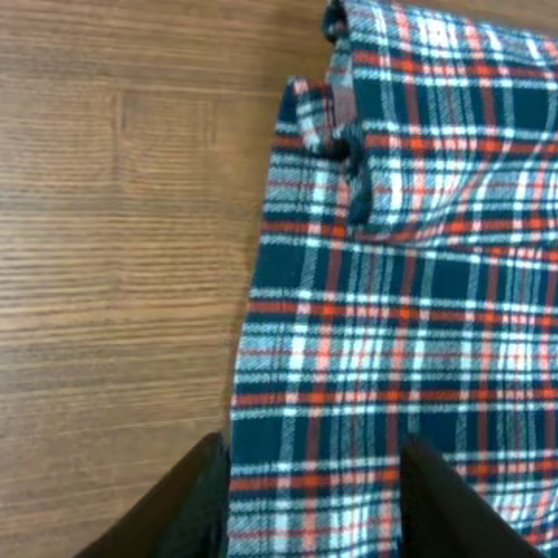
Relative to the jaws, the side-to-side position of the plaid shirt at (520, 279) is ten centimetres right.
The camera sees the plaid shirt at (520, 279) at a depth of twenty-six centimetres.
